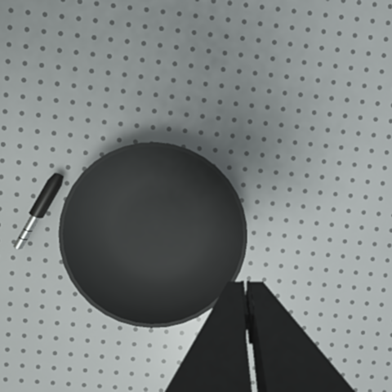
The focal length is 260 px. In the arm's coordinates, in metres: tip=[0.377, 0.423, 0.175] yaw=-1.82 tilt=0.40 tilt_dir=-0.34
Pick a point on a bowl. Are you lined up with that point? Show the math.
Bowl: pixel (151, 234)
Spot straight below the gripper: (231, 248)
Offset right in the image ≈ -0.061 m
Offset up in the image ≈ 0.009 m
Image right, in the arm's axes = (cos(yaw), sin(yaw)) = (cos(-1.82), sin(-1.82)) = (-0.247, -0.969)
Image up, in the arm's axes = (-sin(yaw), cos(yaw)) = (0.969, -0.247)
Move = offset right · image right + offset up · image up = -0.061 · (-0.247, -0.969) + 0.009 · (0.969, -0.247) = (0.024, 0.057) m
Goal = tip + move = (0.377, 0.423) + (0.024, 0.057) = (0.401, 0.480) m
Length of the move = √(0.024² + 0.057²) = 0.062 m
Lined up (within 0.02 m)? 0.062 ≥ 0.02, so no
